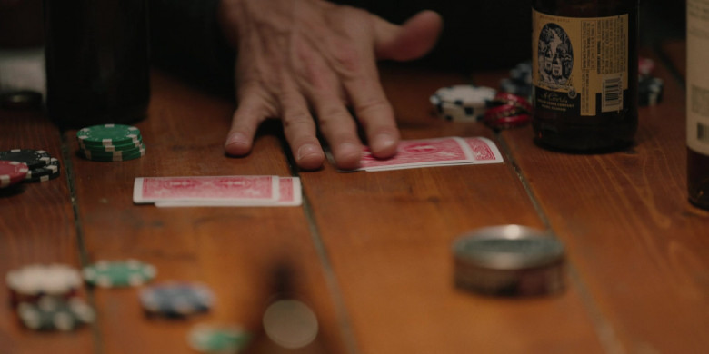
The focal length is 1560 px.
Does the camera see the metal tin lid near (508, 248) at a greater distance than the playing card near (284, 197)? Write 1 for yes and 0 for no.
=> 0
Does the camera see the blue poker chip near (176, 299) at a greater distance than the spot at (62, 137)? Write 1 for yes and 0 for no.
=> 0
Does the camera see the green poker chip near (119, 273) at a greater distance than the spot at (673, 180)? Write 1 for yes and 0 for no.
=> 0
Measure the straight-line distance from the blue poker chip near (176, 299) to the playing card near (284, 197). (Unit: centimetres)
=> 18.1
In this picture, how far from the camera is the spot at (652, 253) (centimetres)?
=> 87.7
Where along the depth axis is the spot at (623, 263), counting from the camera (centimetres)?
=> 86.5
